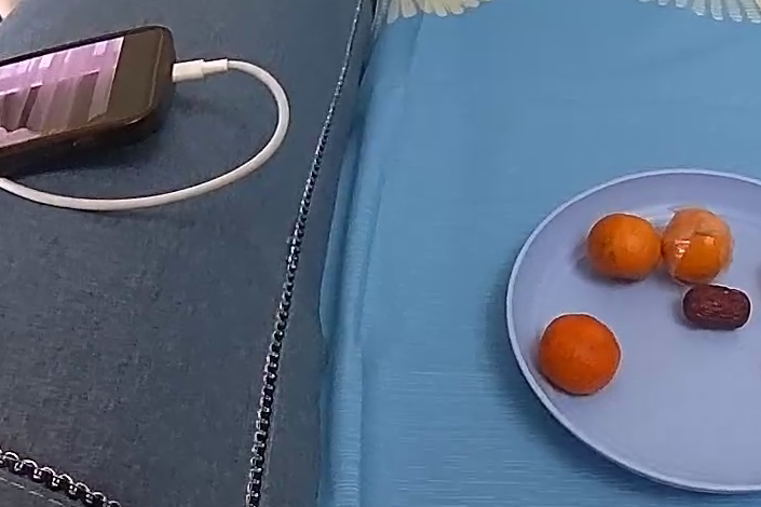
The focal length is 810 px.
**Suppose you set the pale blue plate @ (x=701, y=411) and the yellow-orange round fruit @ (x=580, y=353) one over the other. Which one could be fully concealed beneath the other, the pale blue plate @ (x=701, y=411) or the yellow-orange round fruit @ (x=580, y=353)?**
the yellow-orange round fruit

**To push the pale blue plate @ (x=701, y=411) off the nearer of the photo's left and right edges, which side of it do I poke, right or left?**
left

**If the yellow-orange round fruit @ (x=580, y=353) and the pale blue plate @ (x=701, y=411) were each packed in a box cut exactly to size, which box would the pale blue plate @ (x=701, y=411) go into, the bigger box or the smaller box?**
the bigger box

